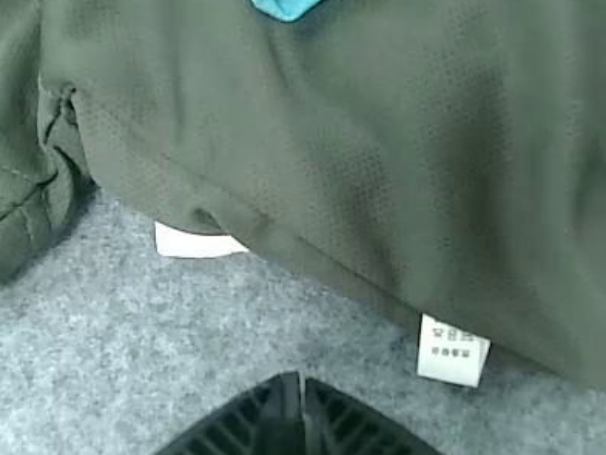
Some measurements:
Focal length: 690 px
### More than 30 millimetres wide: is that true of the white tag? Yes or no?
no

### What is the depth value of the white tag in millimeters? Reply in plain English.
From the lens, the white tag is about 156 millimetres away.

